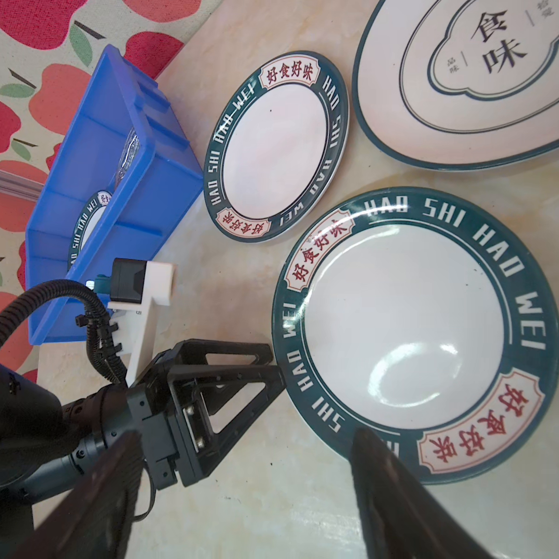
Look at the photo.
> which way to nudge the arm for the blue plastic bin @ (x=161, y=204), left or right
left
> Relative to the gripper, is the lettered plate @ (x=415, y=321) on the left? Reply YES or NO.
NO
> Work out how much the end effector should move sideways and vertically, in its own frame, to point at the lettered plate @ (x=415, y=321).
11.8 cm right, 3.9 cm down
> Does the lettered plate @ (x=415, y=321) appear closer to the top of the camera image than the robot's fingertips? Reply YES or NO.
YES
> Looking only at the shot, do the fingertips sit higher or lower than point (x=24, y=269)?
lower
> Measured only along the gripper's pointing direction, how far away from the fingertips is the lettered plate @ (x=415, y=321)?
around 11.3 cm
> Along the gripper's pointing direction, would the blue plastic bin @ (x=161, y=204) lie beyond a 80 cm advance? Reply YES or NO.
NO
